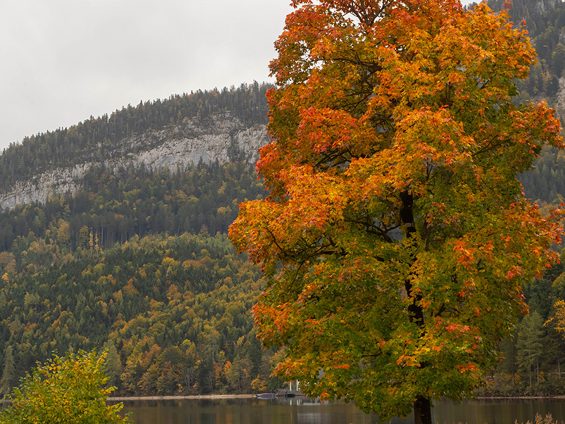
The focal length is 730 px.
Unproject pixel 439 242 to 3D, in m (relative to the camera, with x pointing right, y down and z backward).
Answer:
(4.14, 0.81, -19.09)

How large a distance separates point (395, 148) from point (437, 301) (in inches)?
152

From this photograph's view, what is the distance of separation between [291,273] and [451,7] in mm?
8855

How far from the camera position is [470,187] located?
60.7 ft

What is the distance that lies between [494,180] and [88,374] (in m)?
11.2

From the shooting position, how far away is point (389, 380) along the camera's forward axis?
59.2 ft

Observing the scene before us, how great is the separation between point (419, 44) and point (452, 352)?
7.87 m

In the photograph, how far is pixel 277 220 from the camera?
17.5 metres

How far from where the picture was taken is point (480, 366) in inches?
735

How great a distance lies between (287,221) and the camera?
17.3 m

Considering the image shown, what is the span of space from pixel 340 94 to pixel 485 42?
13.5ft

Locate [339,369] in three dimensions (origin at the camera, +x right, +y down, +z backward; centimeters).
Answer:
(135, 373, -1729)

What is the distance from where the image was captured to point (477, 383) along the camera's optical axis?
17841mm

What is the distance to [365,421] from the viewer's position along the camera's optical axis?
65.8 m

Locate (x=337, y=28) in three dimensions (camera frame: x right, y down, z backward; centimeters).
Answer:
(156, -518, -2039)

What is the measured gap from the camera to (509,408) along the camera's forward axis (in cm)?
7750

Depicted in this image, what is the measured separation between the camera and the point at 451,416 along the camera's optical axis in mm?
66581

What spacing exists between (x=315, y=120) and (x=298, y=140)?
3.81 ft

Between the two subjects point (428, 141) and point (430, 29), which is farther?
point (430, 29)
